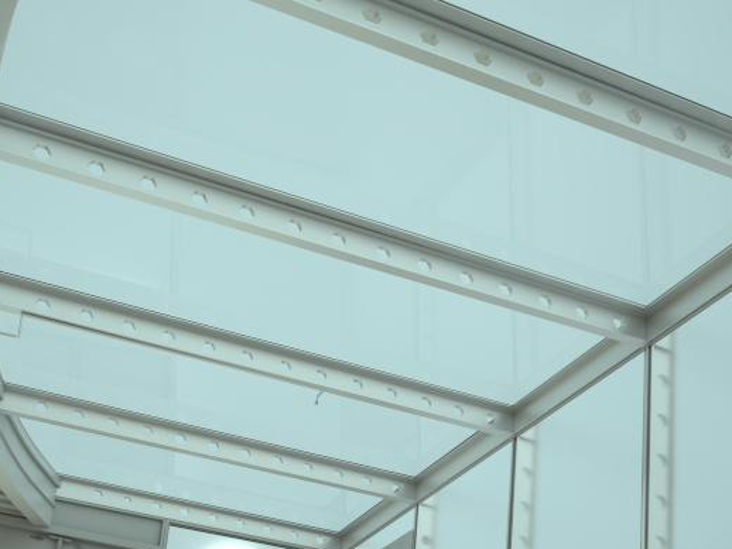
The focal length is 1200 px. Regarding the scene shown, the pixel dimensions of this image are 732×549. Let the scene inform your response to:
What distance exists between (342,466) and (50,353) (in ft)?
9.64

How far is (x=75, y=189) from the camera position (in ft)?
25.4

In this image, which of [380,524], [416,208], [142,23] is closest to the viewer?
[142,23]

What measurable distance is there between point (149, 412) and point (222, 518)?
7.40 feet

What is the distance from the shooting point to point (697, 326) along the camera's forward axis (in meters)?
8.18

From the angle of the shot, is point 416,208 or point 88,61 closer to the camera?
point 88,61

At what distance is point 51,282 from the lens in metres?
8.65

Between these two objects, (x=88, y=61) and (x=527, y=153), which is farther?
(x=527, y=153)

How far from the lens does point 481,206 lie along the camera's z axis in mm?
7757

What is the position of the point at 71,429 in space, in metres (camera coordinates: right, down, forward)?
(-2.60, 1.31, 10.70)

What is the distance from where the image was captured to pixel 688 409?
7.90m

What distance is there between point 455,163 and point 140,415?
4198mm

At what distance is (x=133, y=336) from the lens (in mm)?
8821

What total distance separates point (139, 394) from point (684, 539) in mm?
4721

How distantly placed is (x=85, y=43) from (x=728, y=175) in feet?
11.3

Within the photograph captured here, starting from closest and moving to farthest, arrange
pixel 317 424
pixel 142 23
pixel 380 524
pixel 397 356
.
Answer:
1. pixel 142 23
2. pixel 397 356
3. pixel 317 424
4. pixel 380 524

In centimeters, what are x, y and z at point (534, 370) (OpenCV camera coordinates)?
(129, 71, 946)

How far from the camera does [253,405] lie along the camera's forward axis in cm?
1015

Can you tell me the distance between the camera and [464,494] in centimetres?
1042

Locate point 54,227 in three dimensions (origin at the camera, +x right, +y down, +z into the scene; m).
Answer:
(-1.98, -0.28, 8.09)

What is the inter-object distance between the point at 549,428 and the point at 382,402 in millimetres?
1309

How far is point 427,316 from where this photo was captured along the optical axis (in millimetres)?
8843

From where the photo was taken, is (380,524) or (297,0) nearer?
(297,0)
